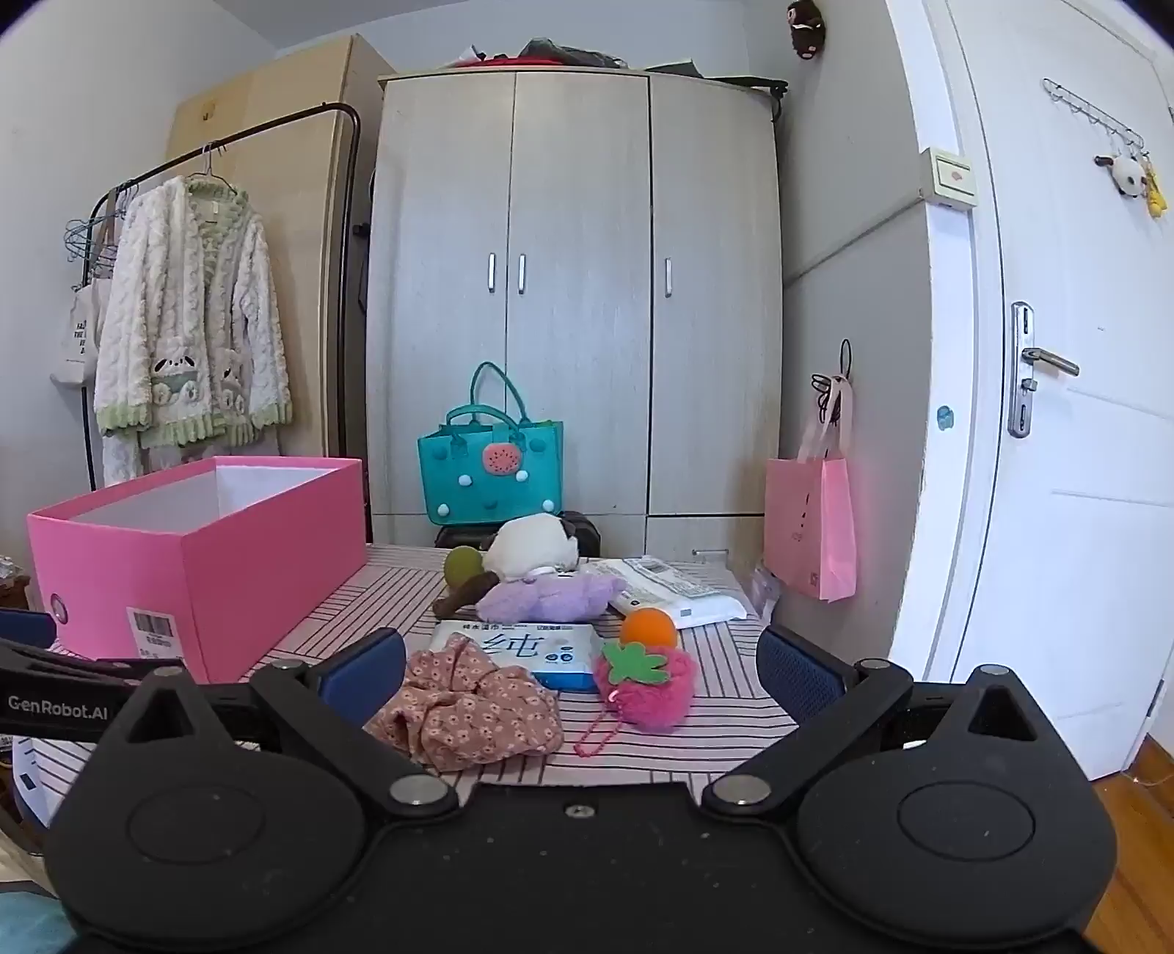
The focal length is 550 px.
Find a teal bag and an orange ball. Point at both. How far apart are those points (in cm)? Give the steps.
Teal bag: at (499, 472), depth ≈ 113.8 cm
Orange ball: at (650, 627), depth ≈ 36.4 cm
Difference in the image plane ≈ 26.5 cm
Depth difference = 113.8 − 36.4 = 77.4 cm
Distance = √(difference in the image plane² + depth difference²) = √(26.5² + 77.4²) = 81.8 cm
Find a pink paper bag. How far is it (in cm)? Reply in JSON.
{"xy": [808, 548], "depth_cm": 99.5}
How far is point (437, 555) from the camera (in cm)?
58.7
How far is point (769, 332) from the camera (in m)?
1.301
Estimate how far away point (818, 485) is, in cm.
94.8
